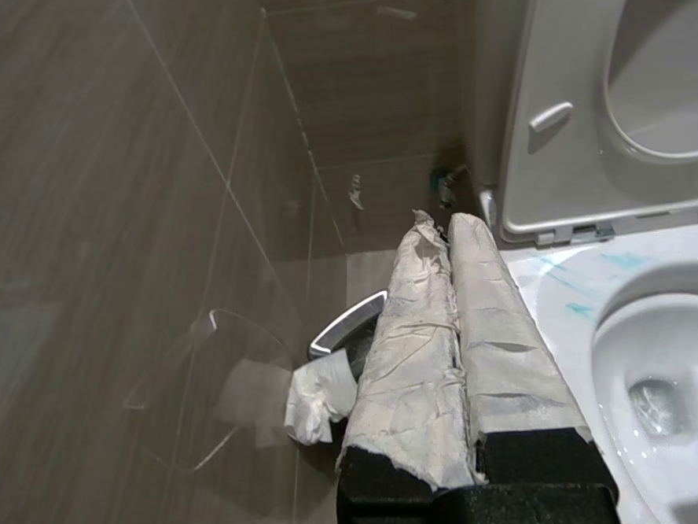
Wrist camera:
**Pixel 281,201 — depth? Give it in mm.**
731 mm or so.

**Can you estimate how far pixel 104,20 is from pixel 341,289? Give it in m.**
They're about 0.822 m apart.

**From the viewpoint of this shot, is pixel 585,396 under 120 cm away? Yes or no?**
yes

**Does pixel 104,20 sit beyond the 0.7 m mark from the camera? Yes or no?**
no

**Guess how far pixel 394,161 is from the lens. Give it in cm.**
That's 97.9 cm.

